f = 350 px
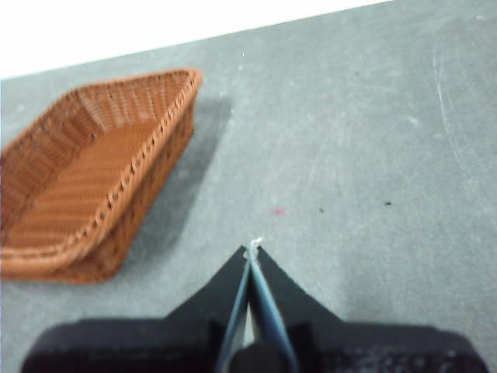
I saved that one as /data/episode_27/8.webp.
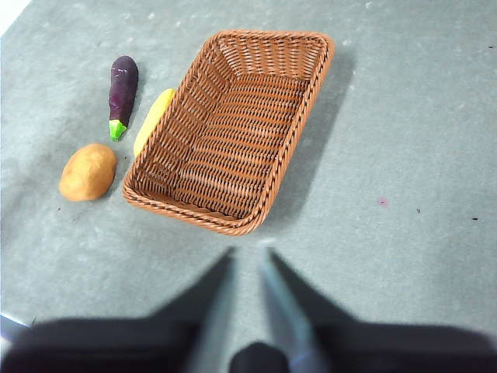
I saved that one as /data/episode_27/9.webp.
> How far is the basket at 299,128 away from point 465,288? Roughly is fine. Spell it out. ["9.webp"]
Twenty-three centimetres.
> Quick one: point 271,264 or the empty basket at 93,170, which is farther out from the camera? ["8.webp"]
The empty basket at 93,170.
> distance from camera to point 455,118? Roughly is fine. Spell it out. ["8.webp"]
Thirty-four centimetres.
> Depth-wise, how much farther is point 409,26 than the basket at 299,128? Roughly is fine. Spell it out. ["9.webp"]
Eleven centimetres.
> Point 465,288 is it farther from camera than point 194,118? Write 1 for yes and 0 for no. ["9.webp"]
0
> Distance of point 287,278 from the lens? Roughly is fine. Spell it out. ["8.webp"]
Ten centimetres.
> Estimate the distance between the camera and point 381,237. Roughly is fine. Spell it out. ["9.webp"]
Thirty-seven centimetres.
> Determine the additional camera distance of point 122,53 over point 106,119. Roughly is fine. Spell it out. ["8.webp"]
Thirty centimetres.
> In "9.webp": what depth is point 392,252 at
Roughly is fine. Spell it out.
Thirty-six centimetres.
